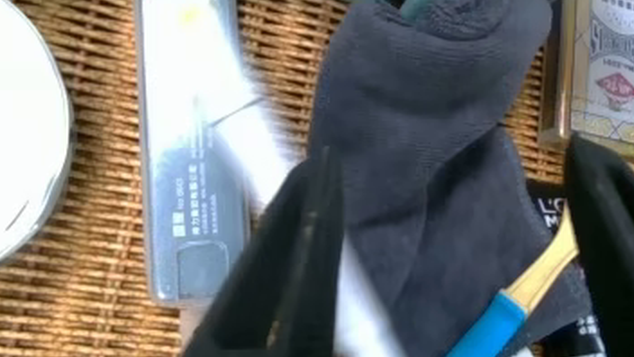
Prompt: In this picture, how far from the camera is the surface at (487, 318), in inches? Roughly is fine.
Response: It's 9 in away.

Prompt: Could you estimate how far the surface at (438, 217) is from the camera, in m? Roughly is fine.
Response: 0.22 m, roughly.

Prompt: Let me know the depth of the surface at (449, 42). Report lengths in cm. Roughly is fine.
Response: Roughly 17 cm.

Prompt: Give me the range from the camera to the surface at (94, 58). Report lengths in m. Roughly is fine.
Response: Looks like 0.23 m.

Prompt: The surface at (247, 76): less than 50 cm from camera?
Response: Yep

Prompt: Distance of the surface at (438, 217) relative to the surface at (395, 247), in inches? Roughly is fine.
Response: Roughly 1 in.

